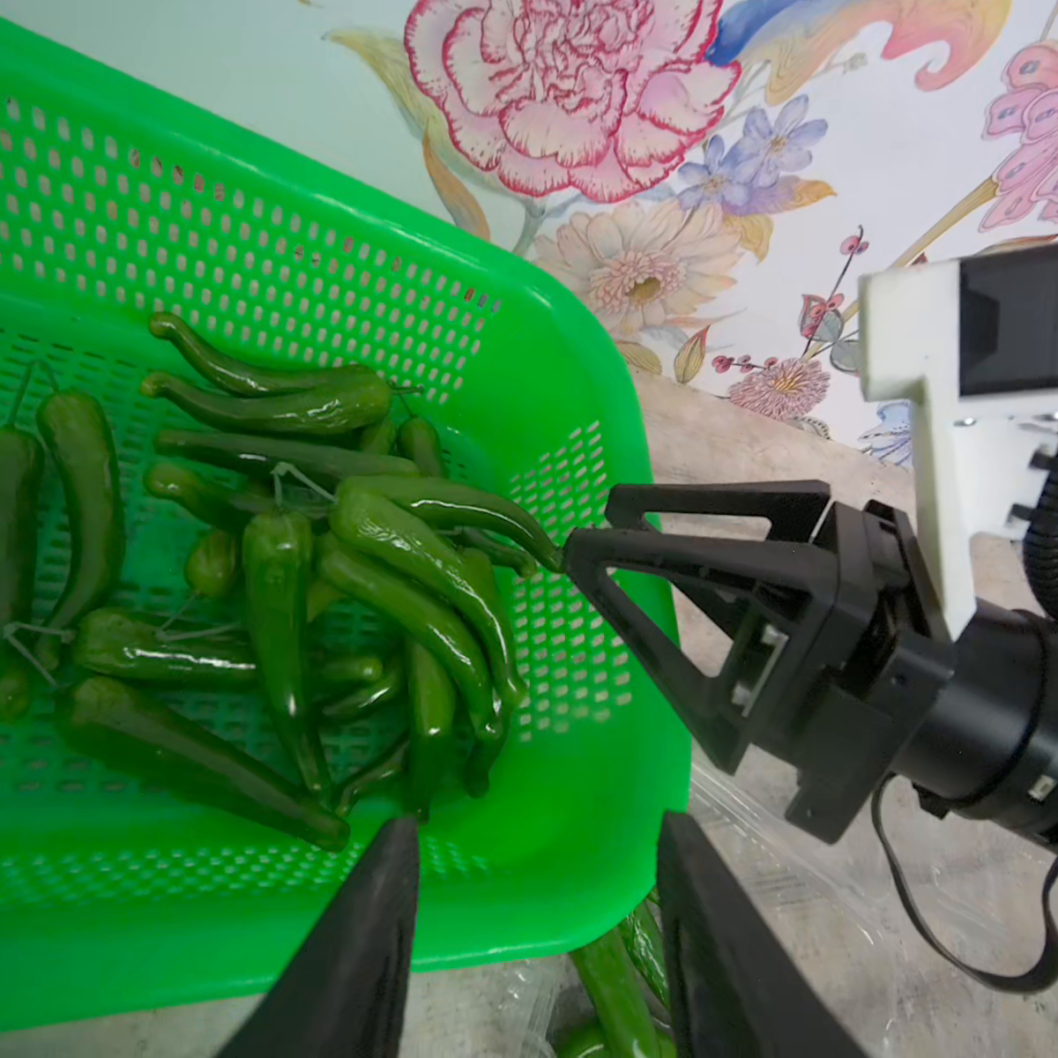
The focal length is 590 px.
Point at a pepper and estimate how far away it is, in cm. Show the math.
Pixel: (119, 725)
Opposite edges: (58, 701), (345, 821)
Span in pixels = sqrt((345 - 58)^2 + (821 - 701)^2) = 311 px
Physical span ≈ 9.6 cm
Distance = focal length * physical span / span in pixels = 590 * 9.6 / 311 = 18.2 cm
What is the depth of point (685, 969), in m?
0.081
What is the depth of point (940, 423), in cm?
13.9
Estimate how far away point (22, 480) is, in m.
0.207
